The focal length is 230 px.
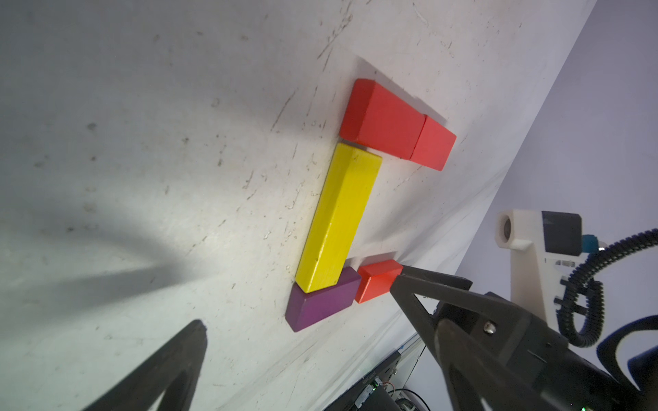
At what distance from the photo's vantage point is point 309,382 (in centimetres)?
23.7

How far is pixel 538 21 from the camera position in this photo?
239 mm

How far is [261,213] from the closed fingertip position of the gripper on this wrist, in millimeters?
59

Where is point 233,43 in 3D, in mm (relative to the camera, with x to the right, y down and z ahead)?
(-31, -52, 80)

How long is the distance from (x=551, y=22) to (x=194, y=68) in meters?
0.388

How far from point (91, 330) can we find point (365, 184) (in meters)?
0.137

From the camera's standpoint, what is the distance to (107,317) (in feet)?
0.297

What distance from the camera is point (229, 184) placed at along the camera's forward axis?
100mm

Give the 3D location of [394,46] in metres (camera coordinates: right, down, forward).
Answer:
(0.039, -0.081, 0.127)

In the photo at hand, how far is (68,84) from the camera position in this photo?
0.200 ft

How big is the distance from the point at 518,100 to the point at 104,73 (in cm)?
40.5

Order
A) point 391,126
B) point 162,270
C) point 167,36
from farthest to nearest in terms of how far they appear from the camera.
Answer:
point 391,126 > point 162,270 > point 167,36

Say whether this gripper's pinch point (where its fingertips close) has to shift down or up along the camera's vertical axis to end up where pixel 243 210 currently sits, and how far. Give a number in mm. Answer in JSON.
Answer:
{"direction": "up", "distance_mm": 47}

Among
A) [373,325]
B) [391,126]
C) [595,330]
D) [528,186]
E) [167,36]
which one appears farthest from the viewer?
[528,186]

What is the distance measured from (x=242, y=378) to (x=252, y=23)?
195mm

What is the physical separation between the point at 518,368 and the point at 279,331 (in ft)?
0.542

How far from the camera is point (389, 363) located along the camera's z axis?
1.354ft

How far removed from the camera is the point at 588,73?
0.381 metres

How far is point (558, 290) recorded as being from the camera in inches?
6.94

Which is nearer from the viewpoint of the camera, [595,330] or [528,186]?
[595,330]

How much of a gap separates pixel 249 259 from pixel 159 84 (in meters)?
0.082

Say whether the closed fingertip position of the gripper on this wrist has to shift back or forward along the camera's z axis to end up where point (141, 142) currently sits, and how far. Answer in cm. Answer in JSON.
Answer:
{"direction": "back", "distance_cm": 2.0}

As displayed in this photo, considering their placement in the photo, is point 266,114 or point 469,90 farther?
point 469,90

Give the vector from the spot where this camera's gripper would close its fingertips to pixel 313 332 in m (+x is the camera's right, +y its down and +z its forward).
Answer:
(-0.009, 0.055, 0.105)

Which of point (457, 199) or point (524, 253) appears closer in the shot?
point (524, 253)

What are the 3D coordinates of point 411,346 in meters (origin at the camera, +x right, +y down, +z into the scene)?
(0.194, 0.297, 0.506)

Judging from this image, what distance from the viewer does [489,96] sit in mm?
235
